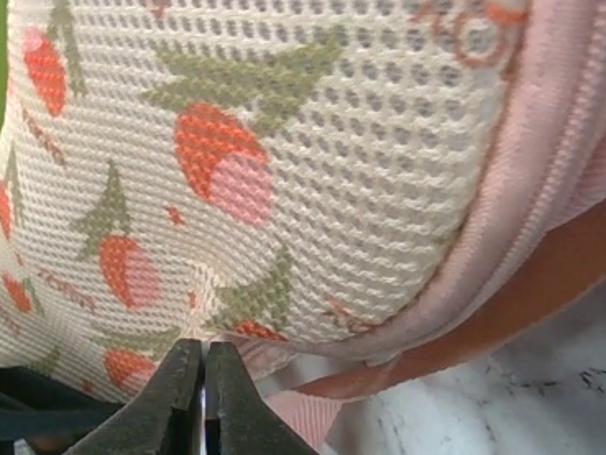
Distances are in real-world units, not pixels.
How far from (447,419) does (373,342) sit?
0.168 ft

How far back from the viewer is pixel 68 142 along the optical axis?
6.24 inches

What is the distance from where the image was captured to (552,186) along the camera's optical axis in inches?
3.59

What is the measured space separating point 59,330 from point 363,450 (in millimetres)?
100

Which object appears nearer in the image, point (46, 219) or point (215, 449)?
point (215, 449)

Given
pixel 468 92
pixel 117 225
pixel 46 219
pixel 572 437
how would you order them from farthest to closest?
pixel 46 219 → pixel 117 225 → pixel 572 437 → pixel 468 92

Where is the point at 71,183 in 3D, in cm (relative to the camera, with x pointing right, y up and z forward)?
(-5.5, 1.1, 16.5)

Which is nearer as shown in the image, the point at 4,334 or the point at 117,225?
the point at 117,225

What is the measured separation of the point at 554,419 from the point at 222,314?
66mm

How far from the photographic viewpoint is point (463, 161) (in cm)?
9.3

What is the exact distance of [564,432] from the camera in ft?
0.445

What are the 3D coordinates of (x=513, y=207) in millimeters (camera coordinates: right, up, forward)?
(27, 2, 94)

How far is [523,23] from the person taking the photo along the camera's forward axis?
0.264 ft

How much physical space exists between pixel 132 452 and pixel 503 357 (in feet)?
0.282

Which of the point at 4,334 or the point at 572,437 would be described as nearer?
the point at 572,437

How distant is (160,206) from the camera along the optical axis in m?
0.142

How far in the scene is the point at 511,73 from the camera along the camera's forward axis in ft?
0.278

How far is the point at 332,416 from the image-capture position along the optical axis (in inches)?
7.87

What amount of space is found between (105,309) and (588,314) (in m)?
0.119

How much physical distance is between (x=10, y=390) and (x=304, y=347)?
0.492 feet

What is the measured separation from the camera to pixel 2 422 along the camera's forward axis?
0.204 m

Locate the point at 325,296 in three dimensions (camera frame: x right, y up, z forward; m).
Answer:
(0.004, -0.012, 0.119)

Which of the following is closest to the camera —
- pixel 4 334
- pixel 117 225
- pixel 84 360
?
pixel 117 225
